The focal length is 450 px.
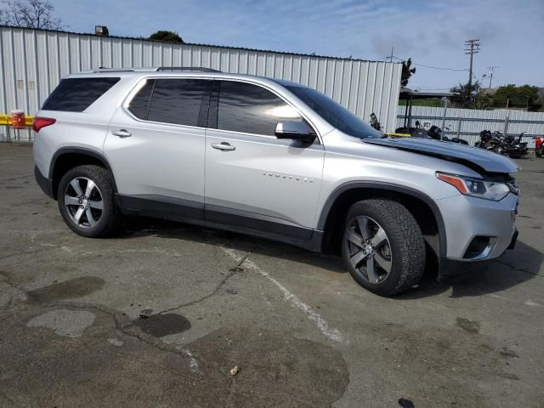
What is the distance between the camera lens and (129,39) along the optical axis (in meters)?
14.3

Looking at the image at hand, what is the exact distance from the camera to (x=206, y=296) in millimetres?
3697

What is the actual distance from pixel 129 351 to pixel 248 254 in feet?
6.80

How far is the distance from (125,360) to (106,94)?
3155 millimetres

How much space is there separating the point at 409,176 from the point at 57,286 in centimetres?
304

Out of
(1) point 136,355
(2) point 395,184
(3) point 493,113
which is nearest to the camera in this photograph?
(1) point 136,355

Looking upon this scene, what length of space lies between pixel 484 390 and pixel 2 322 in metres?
3.18

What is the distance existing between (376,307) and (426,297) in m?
0.58

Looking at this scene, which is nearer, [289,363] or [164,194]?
[289,363]

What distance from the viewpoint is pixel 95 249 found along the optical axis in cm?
471

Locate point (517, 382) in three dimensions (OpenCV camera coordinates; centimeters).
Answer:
(149, 108, 270)

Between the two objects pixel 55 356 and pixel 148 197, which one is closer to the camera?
pixel 55 356

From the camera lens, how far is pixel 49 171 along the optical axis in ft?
16.6

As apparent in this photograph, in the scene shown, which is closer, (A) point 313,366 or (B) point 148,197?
(A) point 313,366

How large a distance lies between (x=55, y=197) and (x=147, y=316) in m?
2.60

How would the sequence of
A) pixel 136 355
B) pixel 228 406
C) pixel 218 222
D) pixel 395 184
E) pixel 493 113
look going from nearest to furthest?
1. pixel 228 406
2. pixel 136 355
3. pixel 395 184
4. pixel 218 222
5. pixel 493 113

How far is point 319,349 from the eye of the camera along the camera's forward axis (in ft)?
9.71

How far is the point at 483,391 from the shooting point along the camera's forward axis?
103 inches

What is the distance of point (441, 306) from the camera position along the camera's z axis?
3.74 m

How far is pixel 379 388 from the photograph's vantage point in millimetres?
2578

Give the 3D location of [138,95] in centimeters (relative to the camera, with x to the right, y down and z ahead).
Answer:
(-142, -115, 472)

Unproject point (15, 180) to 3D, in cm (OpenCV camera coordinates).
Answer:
(-480, -44, 834)

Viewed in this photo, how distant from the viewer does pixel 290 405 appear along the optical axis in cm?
240
